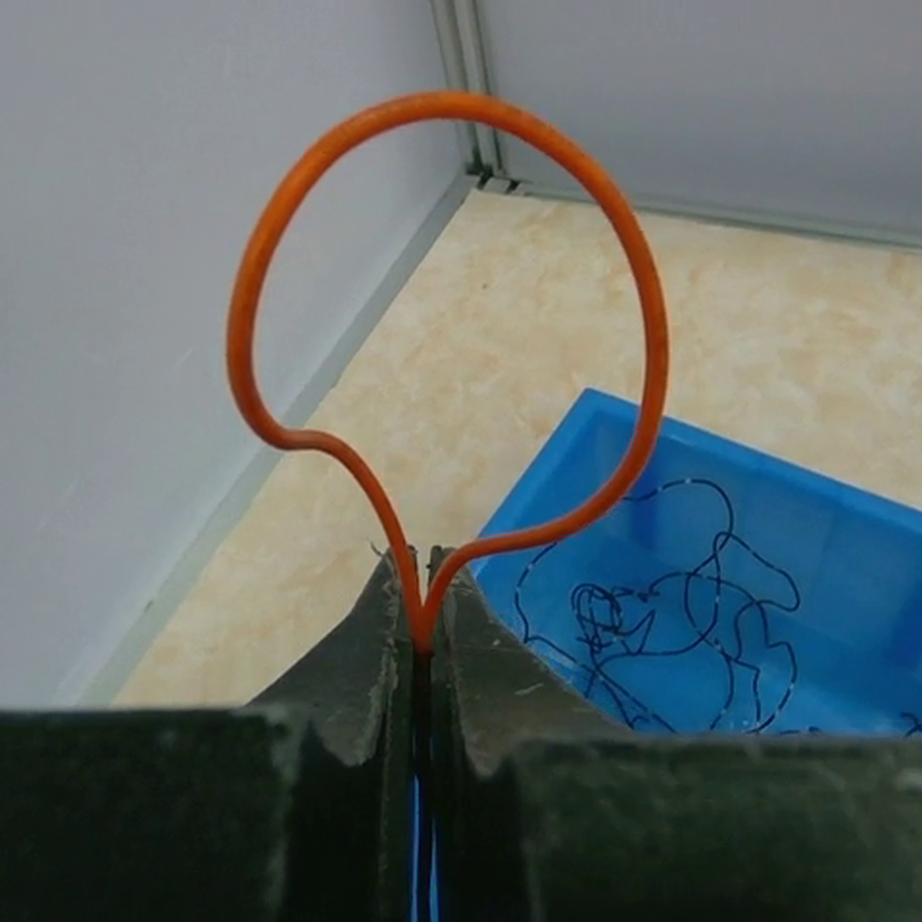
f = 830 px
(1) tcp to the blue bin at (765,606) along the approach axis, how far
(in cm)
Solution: 13.7cm.
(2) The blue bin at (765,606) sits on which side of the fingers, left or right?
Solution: Right.
